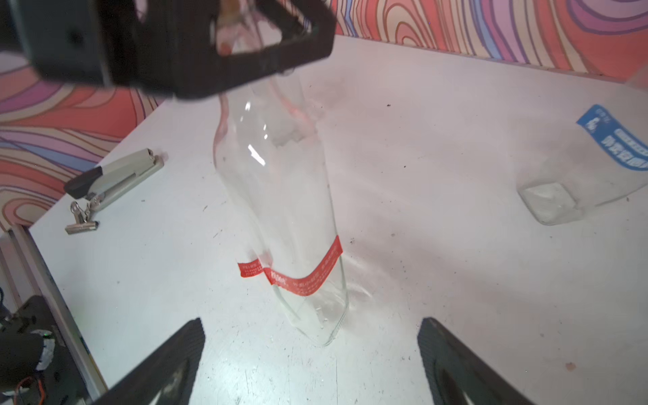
Determine whether the bottle at (572, 186) is positioned to the right of the gripper in the frame.
Yep
Please estimate how far the bottle at (572, 186) lies ahead of the gripper tips along its pointing axis. A rough figure will do.
8 inches
